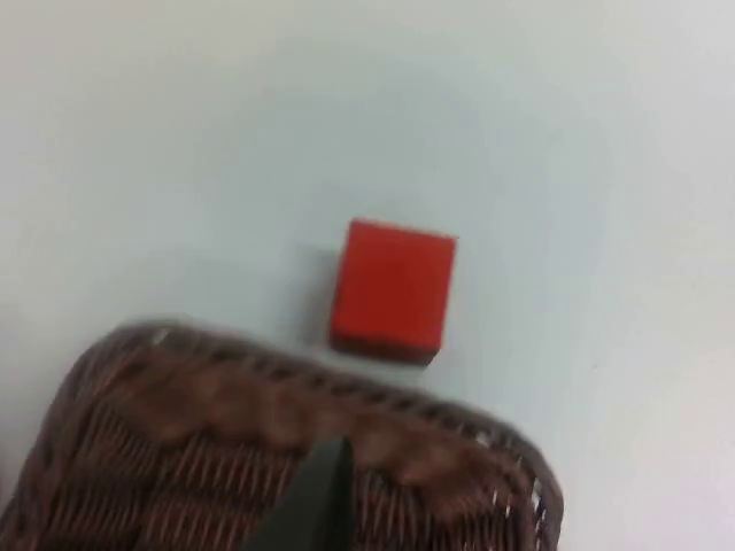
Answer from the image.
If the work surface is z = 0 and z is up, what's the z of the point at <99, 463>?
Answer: 44 millimeters.
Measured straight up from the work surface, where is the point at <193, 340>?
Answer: 62 millimeters.
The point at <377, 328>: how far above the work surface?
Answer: 50 millimeters.
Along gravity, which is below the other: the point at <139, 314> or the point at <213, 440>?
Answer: The point at <139, 314>.
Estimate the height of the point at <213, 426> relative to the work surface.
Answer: 39 millimeters.
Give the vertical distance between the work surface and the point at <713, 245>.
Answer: 0 millimeters.
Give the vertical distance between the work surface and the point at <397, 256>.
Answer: 50 millimeters.
